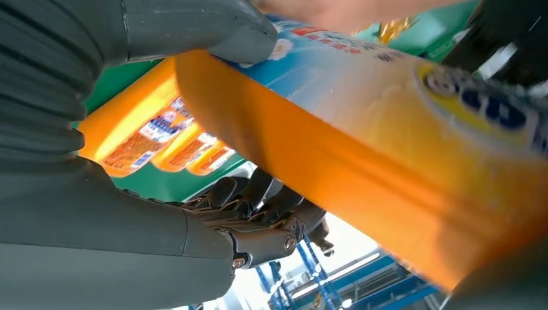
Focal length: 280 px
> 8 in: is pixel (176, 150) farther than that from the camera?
Yes.
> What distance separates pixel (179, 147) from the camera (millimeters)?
Pixel (179, 147) sits about 391 mm away.
